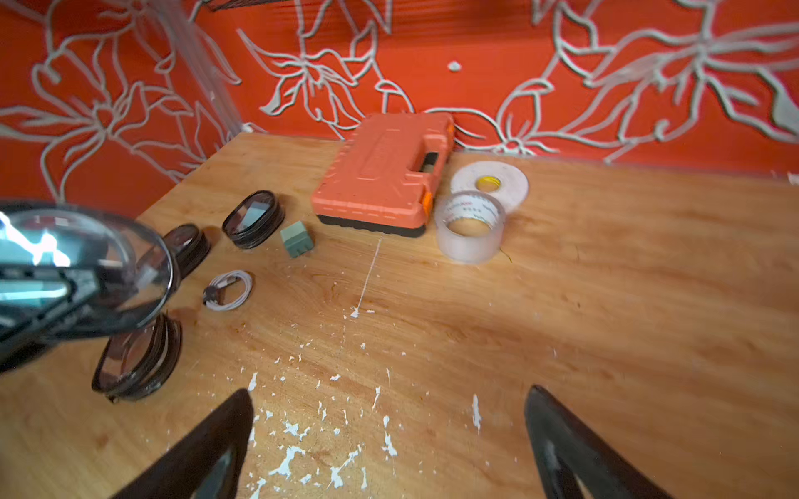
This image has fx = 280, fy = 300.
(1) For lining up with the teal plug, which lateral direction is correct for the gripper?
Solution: Left.
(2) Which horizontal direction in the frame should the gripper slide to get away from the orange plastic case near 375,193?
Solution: Right.
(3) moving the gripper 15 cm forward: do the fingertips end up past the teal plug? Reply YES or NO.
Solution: NO.
